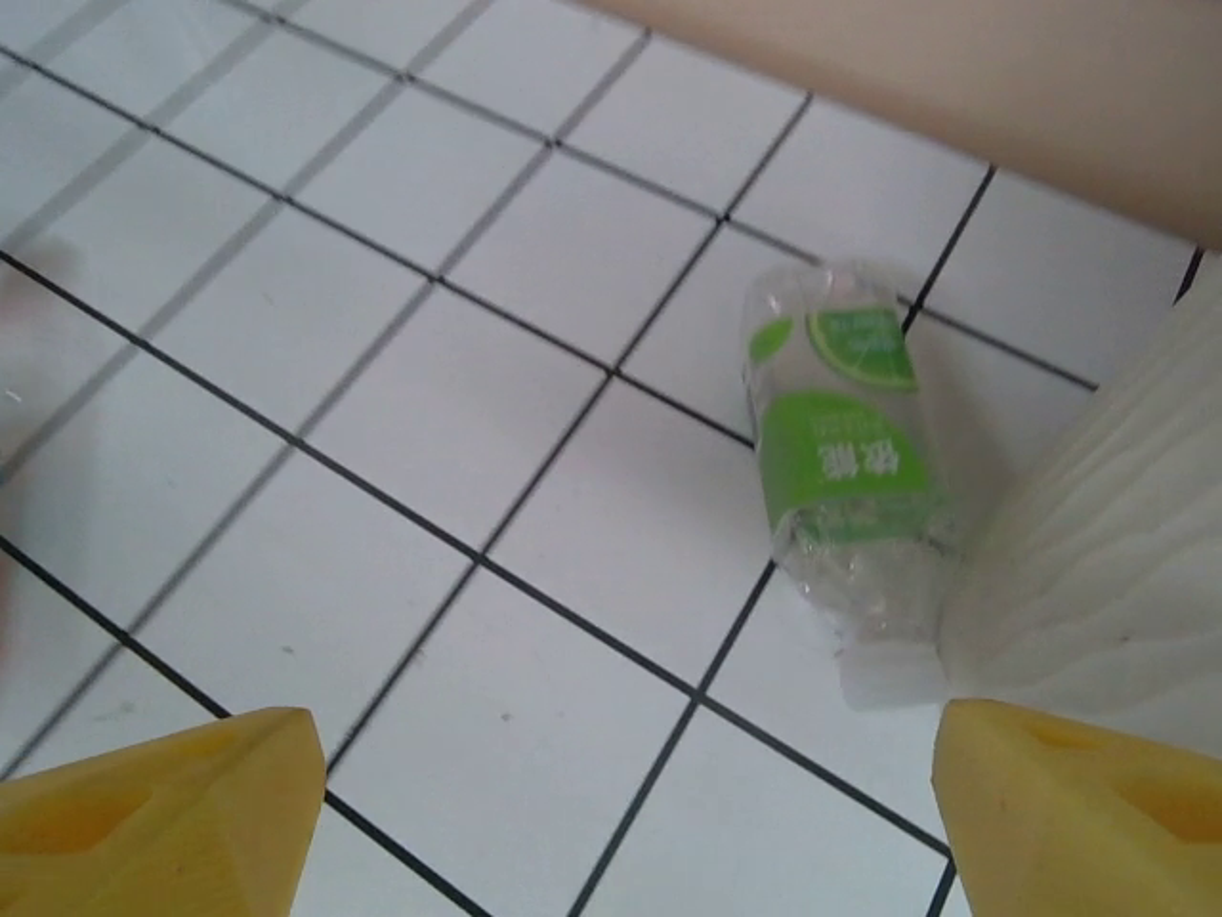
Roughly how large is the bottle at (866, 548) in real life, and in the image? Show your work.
Real size ~ 16.6 cm
Endpoints: (817, 267), (893, 702)
Apparent size = sqrt((893 - 817)**2 + (702 - 267)**2) = 442 px
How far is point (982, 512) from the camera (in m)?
0.299
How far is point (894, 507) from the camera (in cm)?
25.0
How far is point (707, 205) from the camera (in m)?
0.369
